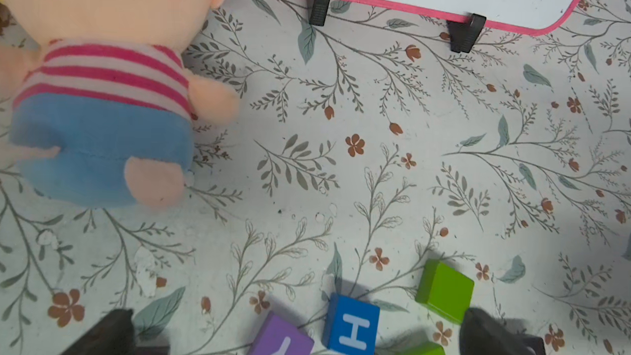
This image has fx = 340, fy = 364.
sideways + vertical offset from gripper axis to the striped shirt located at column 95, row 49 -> 10.3 centimeters left, 4.8 centimeters up.
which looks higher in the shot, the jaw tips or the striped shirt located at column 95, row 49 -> The striped shirt located at column 95, row 49.
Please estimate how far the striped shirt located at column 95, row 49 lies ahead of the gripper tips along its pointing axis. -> ~10.4 centimeters.
